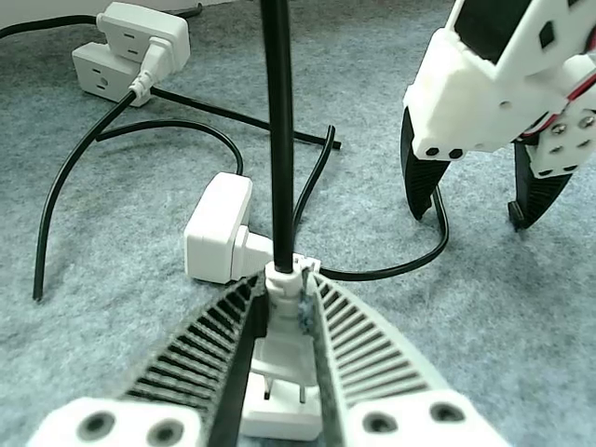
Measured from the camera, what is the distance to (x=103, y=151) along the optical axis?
25.2cm

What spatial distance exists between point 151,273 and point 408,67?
28.6 centimetres

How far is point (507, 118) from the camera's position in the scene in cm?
16.2

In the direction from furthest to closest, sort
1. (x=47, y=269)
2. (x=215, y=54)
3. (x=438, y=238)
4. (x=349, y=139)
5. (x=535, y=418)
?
1. (x=215, y=54)
2. (x=349, y=139)
3. (x=438, y=238)
4. (x=47, y=269)
5. (x=535, y=418)

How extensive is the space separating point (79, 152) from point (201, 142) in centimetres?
7.4

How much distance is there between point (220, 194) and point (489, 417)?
14.2cm

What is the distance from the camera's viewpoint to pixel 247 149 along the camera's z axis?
10.41 inches

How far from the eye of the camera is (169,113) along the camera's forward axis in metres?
0.29

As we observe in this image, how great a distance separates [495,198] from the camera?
250 millimetres

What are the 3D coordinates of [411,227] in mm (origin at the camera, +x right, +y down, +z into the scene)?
(61, 2, 226)

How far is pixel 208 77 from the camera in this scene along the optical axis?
0.32 m

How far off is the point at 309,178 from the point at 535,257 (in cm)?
12.7

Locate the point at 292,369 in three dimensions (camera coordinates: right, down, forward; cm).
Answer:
(-0.2, 4.4, 12.7)

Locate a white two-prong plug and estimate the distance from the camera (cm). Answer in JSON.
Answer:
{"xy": [281, 358], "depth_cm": 12.7}

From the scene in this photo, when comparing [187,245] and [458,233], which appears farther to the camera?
[458,233]

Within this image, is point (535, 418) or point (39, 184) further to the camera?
point (39, 184)

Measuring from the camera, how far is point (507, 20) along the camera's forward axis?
0.440ft

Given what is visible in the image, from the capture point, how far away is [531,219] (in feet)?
0.73

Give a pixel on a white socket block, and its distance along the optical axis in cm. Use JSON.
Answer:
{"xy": [216, 228], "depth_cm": 17.3}
